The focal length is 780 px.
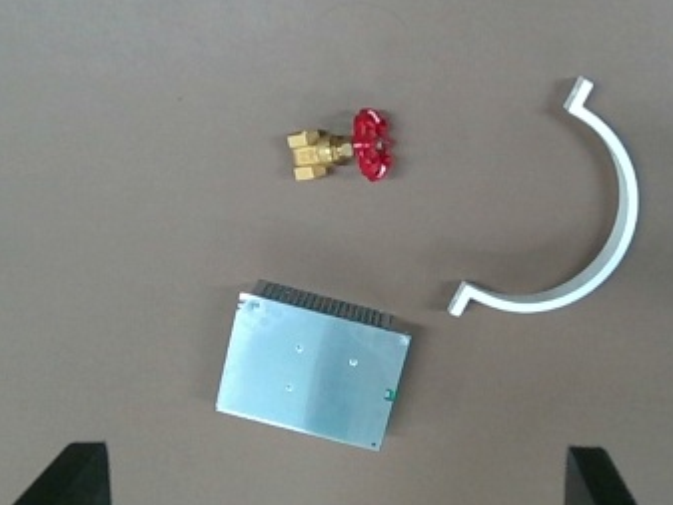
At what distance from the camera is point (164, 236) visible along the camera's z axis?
0.615m

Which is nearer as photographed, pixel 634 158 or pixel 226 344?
pixel 634 158

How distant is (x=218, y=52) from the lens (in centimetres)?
57.3

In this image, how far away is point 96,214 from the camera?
24.22 inches

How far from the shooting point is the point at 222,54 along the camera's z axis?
0.573 m

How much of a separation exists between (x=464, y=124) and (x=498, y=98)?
3.1 centimetres

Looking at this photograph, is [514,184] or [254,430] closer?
[514,184]

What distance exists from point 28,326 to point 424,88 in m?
0.370

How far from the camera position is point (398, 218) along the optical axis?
59.1 cm

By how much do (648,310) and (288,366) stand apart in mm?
279

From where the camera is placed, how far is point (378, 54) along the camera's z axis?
1.840 feet

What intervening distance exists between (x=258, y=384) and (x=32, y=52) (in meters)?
0.302

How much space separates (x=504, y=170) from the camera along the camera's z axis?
57.3 centimetres

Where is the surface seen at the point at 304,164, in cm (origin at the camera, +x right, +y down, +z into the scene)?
(-2.3, -6.5, 56.6)

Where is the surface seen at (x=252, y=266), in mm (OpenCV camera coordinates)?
(-65, 10, 614)

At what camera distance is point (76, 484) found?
14.3 centimetres

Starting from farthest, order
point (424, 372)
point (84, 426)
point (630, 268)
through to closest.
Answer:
1. point (84, 426)
2. point (424, 372)
3. point (630, 268)

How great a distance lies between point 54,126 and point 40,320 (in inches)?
6.23

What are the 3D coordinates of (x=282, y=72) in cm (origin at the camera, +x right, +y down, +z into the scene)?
(-4.0, -13.4, 57.1)

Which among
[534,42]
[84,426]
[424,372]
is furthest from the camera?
[84,426]

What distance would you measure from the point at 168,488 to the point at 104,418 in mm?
80

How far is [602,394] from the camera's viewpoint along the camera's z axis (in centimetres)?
61.1
